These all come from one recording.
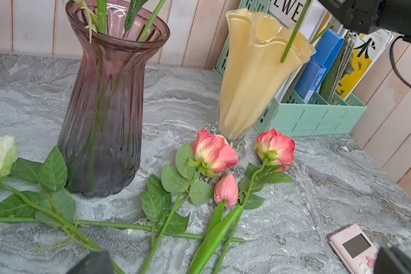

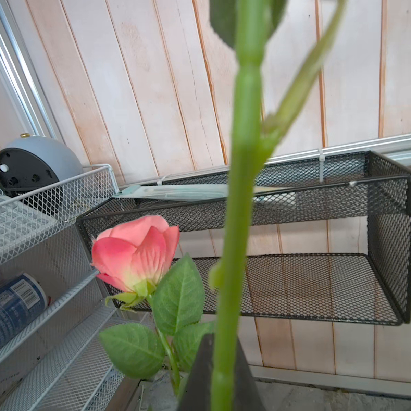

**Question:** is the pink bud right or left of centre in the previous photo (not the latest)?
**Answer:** right

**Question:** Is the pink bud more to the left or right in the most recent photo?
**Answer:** left

